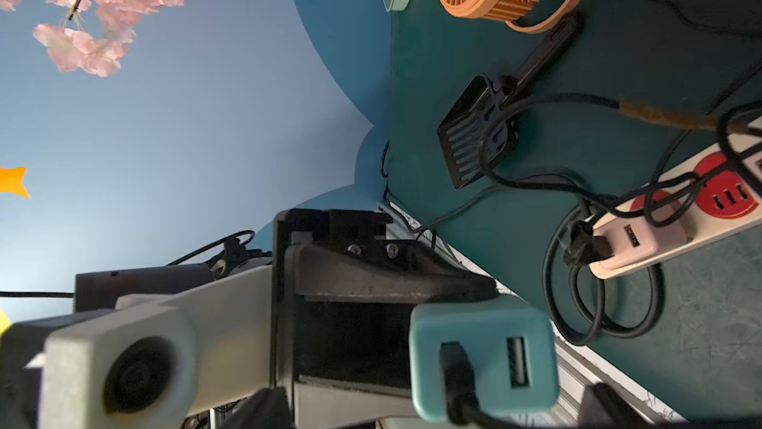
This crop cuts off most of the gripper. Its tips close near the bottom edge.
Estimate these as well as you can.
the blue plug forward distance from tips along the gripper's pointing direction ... 0.010 m
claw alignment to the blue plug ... 0.015 m right, then 0.018 m up
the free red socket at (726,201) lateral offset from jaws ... 0.169 m right
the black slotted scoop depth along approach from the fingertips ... 0.385 m
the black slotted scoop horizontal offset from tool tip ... 0.064 m right
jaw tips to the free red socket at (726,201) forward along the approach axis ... 0.130 m
